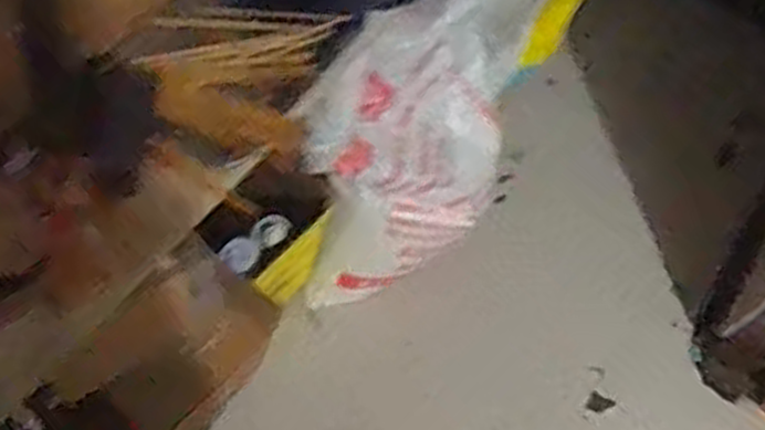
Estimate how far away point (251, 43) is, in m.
1.131
